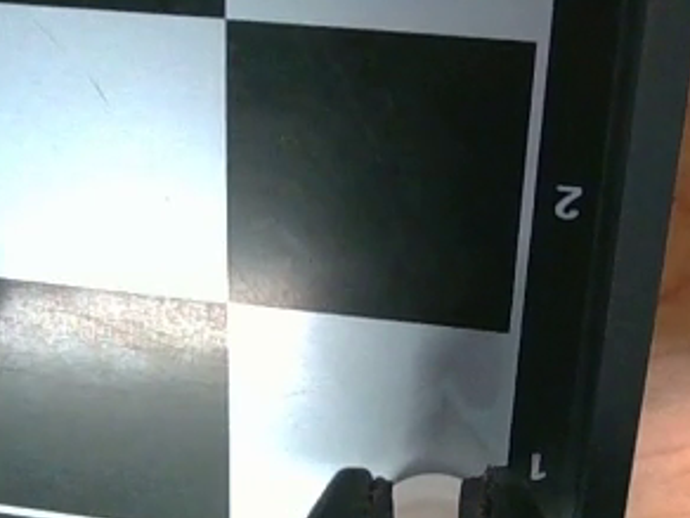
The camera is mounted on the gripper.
Can you tell how far the point at (275,74) is from the camera in millimetres? Number only.
95
how far apart the point at (275,74) and the point at (258,457)
Answer in millimetres. Number only.
46
The point at (469,441) is how far from the camera in millimetres? Number only.
107
Between the point at (280,15) and the point at (469,441), what's the distance in millimetres? Number only.
52
